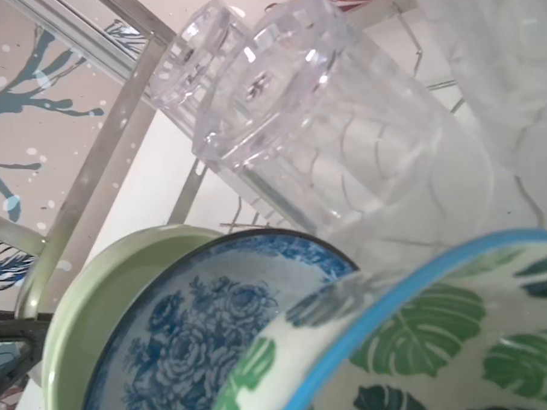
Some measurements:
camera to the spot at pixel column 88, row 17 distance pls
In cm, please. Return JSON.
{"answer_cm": 64.0}
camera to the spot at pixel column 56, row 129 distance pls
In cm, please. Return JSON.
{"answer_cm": 65.0}
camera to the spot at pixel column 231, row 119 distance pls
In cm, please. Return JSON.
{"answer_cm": 15.2}
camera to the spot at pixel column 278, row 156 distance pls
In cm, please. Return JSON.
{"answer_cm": 13.7}
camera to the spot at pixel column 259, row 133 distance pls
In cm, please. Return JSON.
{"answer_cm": 13.5}
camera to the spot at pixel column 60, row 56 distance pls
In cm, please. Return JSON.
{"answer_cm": 64.9}
